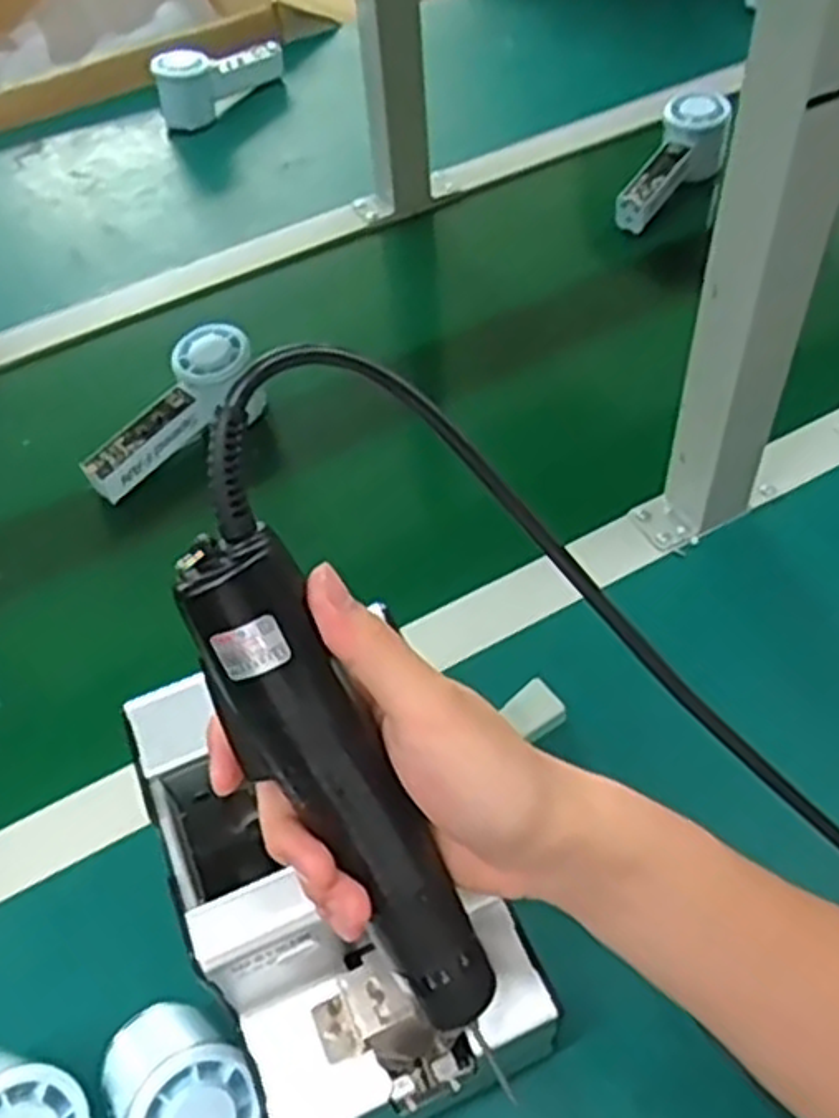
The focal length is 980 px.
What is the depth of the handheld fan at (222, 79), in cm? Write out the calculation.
Endpoints: (151, 75), (284, 64)
Actual span ≈ 14.1 cm
Span in pixels = √((284 − 151)² + (75 − 64)²) = 133 px
Depth = focal length × actual span / span in pixels = 980 × 14.1 / 133 = 103.9 cm
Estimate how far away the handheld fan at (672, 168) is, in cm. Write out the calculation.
Endpoints: (712, 92), (636, 236)
Actual span ≈ 14.6 cm
Span in pixels = √((712 − 636)² + (236 − 92)²) = 163 px
Depth = focal length × actual span / span in pixels = 980 × 14.6 / 163 = 87.8 cm
